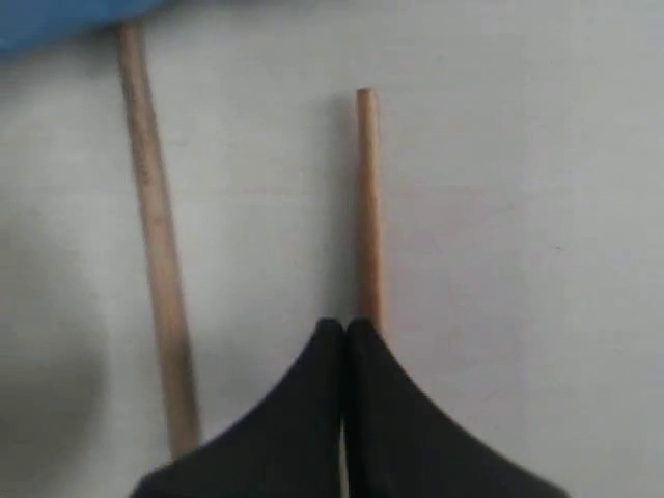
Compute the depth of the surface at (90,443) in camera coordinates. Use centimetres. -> 12.9 cm.
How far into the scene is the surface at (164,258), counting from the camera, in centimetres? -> 12.9 cm.
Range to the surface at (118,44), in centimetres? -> 12.6 cm.
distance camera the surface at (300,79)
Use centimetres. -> 13.2 cm.
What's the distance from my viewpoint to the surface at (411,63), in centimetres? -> 13.6 cm.
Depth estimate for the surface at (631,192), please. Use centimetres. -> 14.5 cm.
